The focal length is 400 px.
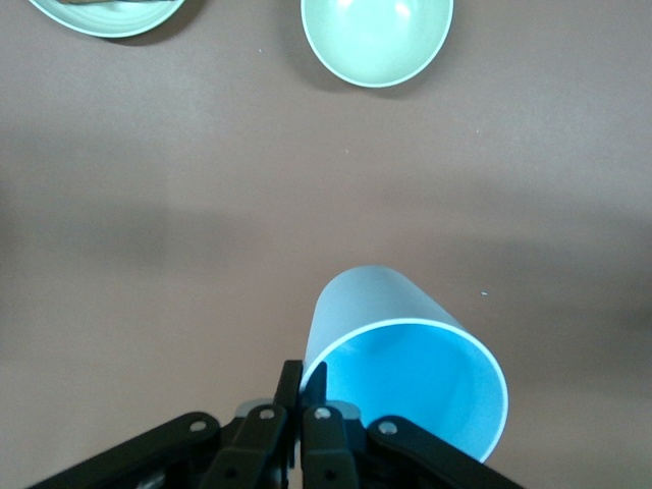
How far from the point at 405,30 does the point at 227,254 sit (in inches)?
12.09

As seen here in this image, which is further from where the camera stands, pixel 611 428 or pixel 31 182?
pixel 611 428

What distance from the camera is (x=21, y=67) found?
40.8 centimetres

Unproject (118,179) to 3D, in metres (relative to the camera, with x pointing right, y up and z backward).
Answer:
(-0.237, 0.078, -0.441)

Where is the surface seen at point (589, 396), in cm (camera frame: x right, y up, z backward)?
(35.5, -20.2, -53.3)

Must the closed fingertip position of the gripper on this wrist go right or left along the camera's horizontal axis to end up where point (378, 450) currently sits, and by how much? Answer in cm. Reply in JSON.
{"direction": "right", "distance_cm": 2.4}

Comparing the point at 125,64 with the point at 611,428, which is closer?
the point at 125,64

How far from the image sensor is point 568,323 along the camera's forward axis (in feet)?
1.643

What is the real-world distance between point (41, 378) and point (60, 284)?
140 mm

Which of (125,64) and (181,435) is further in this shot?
(125,64)

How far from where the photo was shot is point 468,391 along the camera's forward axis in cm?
16.4

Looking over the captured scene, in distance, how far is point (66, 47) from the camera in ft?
1.322

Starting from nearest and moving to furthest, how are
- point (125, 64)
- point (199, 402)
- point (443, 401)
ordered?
1. point (443, 401)
2. point (125, 64)
3. point (199, 402)

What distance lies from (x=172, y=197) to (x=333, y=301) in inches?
13.12

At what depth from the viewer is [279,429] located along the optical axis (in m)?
0.110

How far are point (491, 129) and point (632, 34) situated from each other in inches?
6.49

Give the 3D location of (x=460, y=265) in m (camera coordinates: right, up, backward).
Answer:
(0.159, -0.020, -0.476)

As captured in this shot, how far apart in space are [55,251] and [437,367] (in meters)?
0.469

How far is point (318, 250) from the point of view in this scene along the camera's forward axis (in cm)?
46.8

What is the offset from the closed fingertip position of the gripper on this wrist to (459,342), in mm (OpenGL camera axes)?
(67, 21, -7)

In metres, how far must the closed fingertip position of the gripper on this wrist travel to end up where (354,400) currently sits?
0.045

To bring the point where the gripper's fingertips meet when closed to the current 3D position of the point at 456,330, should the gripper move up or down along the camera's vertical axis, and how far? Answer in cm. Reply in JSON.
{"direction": "up", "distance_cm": 3.5}

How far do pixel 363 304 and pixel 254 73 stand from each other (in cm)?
34.1

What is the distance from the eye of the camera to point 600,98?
424 mm

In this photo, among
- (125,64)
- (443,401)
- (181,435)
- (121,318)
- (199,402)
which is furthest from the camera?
(199,402)

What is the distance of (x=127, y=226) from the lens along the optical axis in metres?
0.457

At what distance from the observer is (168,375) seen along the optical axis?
1.684ft
